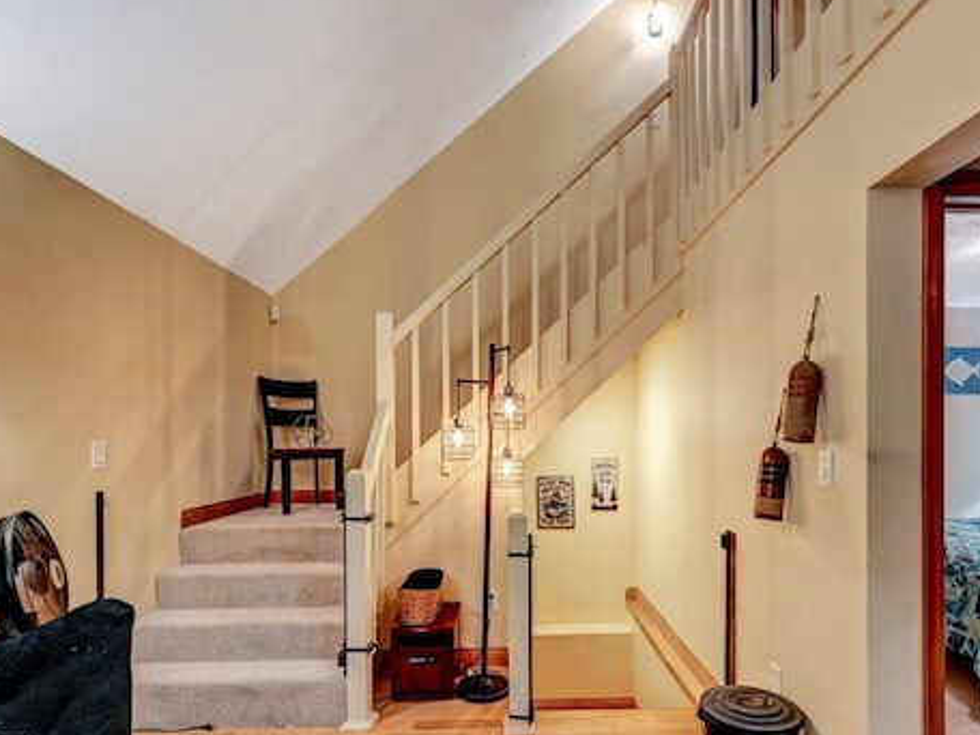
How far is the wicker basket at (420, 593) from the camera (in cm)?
291.0
